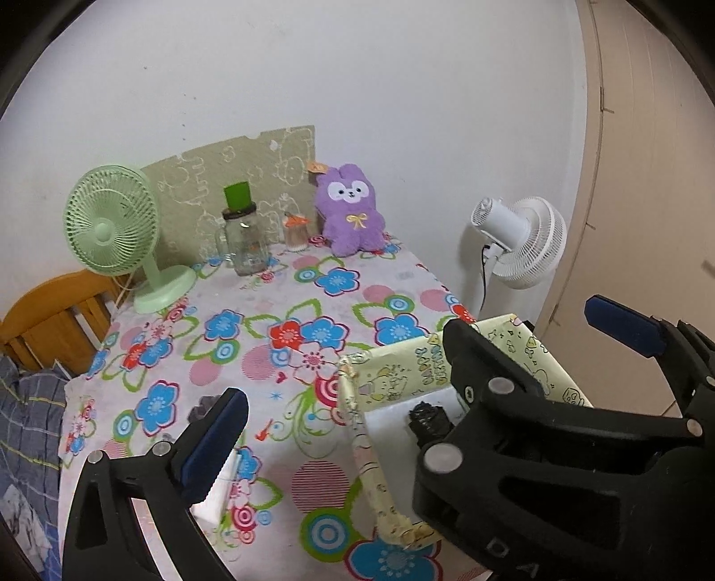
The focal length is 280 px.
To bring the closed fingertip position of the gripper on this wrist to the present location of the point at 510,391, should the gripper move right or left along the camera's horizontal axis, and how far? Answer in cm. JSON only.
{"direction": "right", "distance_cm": 3.7}

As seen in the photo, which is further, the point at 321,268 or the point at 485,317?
the point at 485,317

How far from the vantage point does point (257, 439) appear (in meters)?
0.27

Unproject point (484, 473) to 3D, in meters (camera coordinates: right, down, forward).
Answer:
(0.024, 0.031, 0.043)

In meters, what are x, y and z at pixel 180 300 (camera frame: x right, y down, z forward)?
(-0.372, -0.025, 0.482)

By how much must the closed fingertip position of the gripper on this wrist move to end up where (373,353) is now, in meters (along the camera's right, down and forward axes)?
(0.011, 0.000, 0.101)

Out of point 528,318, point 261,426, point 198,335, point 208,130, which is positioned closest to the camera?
point 261,426

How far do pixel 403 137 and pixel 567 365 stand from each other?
1230 mm

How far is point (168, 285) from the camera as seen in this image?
1.598 feet

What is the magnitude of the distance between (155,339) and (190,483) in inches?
17.96

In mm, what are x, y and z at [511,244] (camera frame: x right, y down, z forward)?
(415, -187, 661)

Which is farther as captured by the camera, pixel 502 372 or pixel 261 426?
pixel 261 426

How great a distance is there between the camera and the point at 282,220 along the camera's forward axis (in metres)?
0.63

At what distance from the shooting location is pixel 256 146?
50.3 centimetres

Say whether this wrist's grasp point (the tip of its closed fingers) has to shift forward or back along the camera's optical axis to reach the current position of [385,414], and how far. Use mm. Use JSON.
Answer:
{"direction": "forward", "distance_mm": 143}

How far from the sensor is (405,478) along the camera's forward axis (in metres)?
0.22

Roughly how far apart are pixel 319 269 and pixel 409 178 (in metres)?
0.36

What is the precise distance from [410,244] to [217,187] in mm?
550

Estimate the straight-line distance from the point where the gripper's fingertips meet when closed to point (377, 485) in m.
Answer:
0.07

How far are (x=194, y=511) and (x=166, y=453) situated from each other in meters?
0.22

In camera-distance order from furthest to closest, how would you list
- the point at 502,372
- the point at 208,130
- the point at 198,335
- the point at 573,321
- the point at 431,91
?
the point at 573,321, the point at 431,91, the point at 208,130, the point at 198,335, the point at 502,372

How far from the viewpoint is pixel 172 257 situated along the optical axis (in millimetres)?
577

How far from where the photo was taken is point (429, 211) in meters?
0.74

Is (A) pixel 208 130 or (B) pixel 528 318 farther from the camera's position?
(B) pixel 528 318

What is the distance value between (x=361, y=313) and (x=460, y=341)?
33.5 cm

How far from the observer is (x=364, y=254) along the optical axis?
0.58 metres

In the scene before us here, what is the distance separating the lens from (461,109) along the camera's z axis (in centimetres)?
56.6
